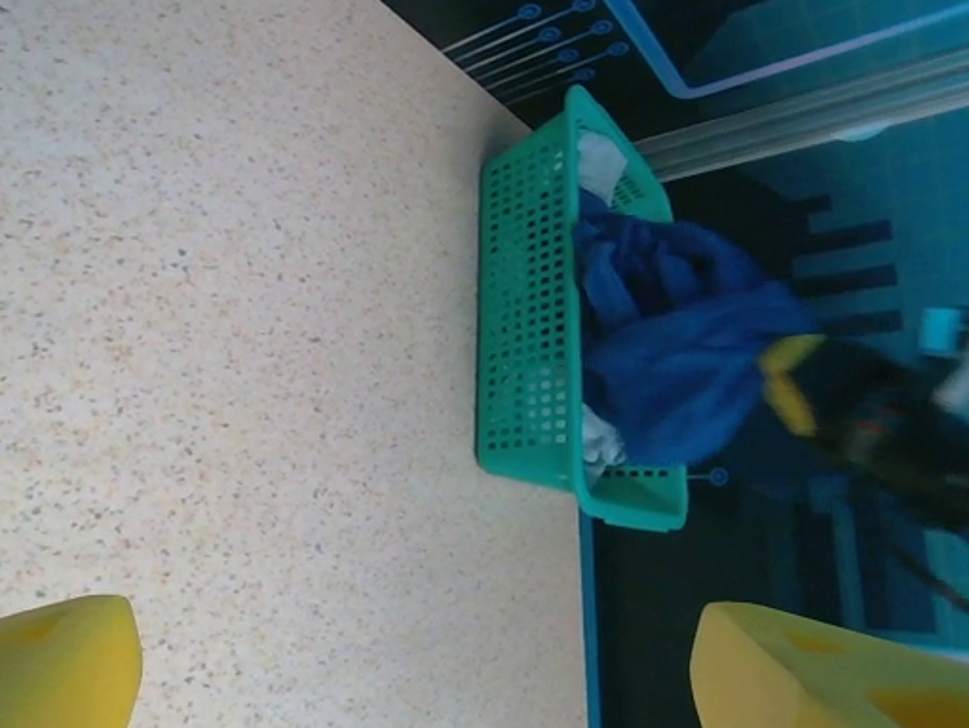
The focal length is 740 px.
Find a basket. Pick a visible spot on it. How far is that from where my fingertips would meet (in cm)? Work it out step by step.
Where the fingertips would meet: at (414, 637), depth: about 9.3 cm
Basket: at (529, 339), depth: about 57.9 cm
Forward = object depth - fingertip depth = 57.9 - 9.3 = 48.6 cm
Right of the fingertips: about 9.6 cm
Down from the fingertips: about -5.5 cm
Total distance = sqrt(forward^2 + right^2 + down^2) = sqrt(48.6^2 + 9.6^2 + (-5.5)^2) = 49.8 cm
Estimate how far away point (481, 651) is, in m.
0.585
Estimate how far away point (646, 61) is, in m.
0.661
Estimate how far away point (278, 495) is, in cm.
43.0
